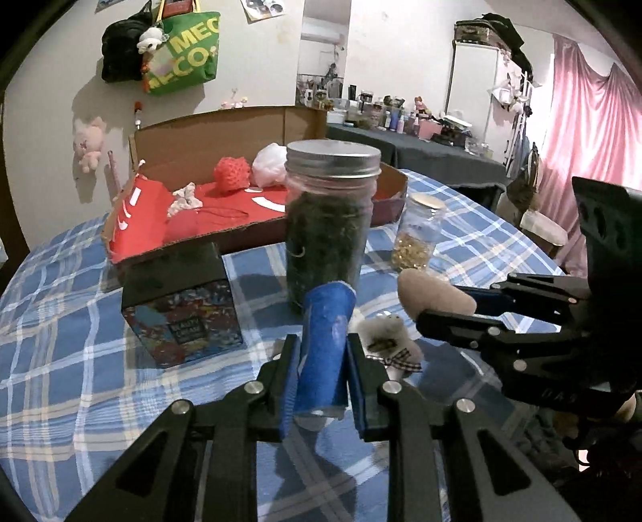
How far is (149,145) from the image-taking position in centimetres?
30.0

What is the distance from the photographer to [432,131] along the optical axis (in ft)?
4.145

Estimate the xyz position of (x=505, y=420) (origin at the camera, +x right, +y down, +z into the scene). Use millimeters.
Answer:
(138, 106, 122)

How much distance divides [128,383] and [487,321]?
0.238 metres

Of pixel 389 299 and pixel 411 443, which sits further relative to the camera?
pixel 389 299

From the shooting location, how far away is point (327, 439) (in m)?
0.123

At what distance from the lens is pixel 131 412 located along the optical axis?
11.1 cm

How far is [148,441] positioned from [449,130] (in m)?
1.819

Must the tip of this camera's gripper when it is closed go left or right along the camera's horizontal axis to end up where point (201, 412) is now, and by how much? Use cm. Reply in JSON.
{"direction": "left", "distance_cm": 4.0}

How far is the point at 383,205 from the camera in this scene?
0.294 m

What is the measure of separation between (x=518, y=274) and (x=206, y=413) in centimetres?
21.4

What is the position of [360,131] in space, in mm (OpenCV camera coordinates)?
(186, -705, 1016)

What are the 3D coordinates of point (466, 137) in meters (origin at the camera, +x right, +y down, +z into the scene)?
(0.959, -0.932, 1.220)

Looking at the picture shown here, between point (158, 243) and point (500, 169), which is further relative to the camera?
point (500, 169)

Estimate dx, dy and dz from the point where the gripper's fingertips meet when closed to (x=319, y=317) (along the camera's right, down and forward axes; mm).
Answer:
(-1, -15, -7)

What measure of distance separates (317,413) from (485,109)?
6.918 feet

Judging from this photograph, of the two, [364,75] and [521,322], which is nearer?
[521,322]

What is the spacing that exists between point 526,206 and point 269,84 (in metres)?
2.111

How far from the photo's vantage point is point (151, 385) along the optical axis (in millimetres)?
130

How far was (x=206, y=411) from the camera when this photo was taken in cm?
6.8

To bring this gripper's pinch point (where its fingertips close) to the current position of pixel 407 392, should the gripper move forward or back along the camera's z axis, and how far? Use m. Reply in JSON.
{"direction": "back", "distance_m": 0.056}

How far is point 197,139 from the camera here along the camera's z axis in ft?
1.129

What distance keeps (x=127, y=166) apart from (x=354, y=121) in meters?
1.197

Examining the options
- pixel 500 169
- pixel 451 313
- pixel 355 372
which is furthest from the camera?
pixel 500 169

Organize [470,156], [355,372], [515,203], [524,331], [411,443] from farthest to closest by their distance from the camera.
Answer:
[515,203] > [470,156] > [524,331] > [355,372] > [411,443]

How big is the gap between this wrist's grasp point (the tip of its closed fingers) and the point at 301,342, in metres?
0.014

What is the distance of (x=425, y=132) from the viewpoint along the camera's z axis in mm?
1244
